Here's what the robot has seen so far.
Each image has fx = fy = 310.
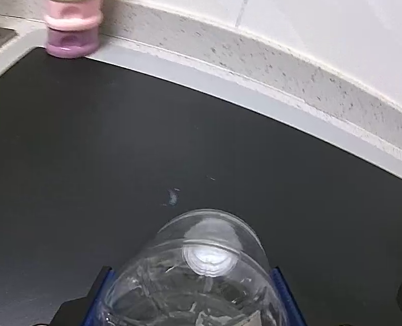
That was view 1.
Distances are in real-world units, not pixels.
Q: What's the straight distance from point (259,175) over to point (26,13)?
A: Approximately 0.443 m
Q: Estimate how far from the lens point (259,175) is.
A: Approximately 0.306 m
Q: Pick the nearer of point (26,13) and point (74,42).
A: Point (74,42)
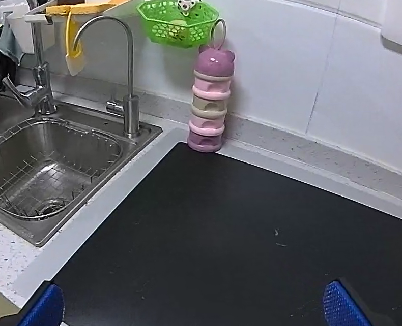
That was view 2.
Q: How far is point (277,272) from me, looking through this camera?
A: Approximately 0.429 m
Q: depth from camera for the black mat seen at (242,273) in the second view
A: Approximately 0.424 m
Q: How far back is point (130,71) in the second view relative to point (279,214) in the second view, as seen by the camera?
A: Approximately 0.084 m
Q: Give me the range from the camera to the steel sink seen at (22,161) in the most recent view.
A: Approximately 0.728 m
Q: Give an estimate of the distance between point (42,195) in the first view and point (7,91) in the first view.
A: Approximately 0.160 m
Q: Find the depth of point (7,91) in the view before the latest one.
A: Approximately 0.304 m
